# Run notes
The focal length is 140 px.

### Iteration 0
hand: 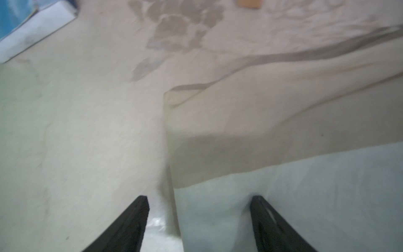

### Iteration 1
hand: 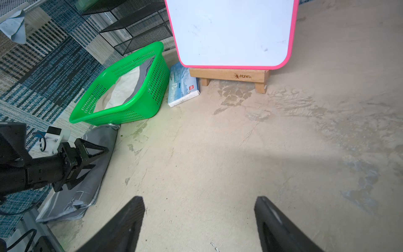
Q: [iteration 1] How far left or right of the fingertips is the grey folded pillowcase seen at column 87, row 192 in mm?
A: 297 millimetres left
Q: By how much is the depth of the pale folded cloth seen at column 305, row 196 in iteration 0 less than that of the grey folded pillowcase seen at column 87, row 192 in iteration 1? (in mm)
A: 276 millimetres
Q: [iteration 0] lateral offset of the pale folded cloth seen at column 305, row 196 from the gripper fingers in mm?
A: 72 millimetres right
